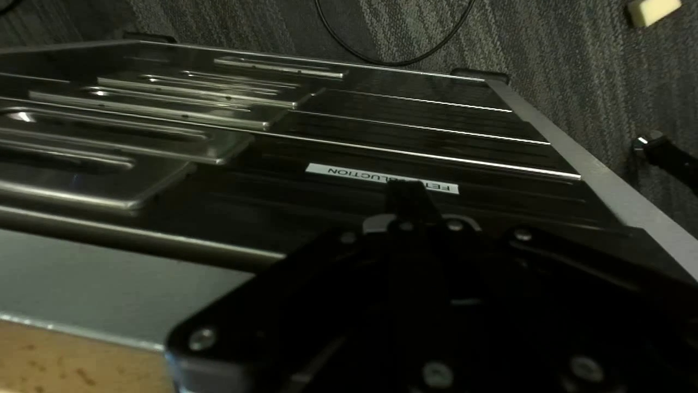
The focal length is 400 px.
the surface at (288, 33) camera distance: 90.4 cm.
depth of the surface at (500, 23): 87.3 cm.
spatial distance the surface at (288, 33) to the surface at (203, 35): 21.0 cm.
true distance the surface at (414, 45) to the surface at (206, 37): 48.4 cm.
